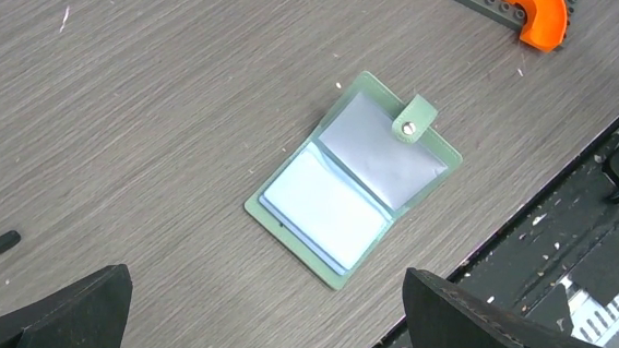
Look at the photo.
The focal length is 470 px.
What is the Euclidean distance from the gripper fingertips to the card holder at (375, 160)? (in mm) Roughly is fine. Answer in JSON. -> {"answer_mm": 257}
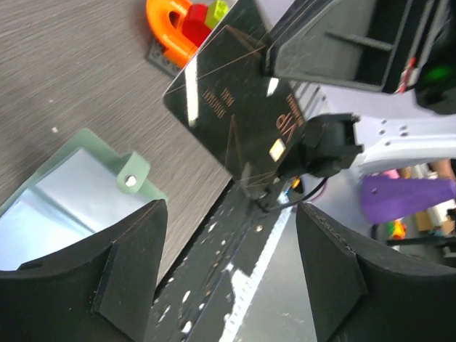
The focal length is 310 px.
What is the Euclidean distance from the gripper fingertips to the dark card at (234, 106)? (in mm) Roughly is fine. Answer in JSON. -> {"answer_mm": 48}
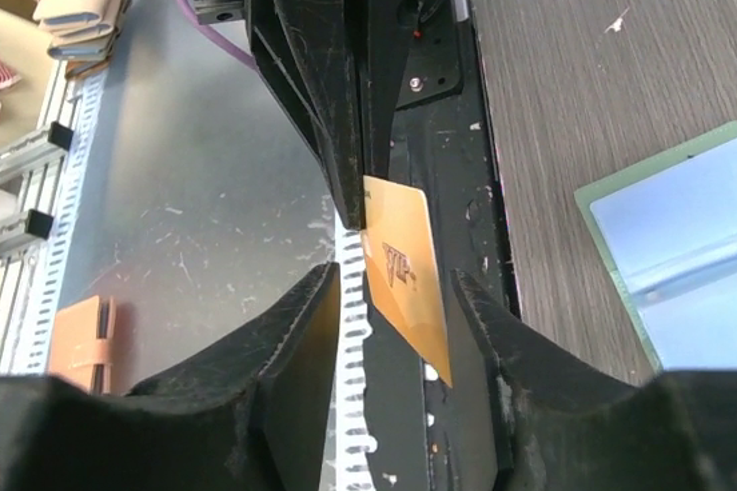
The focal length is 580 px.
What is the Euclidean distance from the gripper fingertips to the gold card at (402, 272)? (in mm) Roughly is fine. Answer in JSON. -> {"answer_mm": 26}
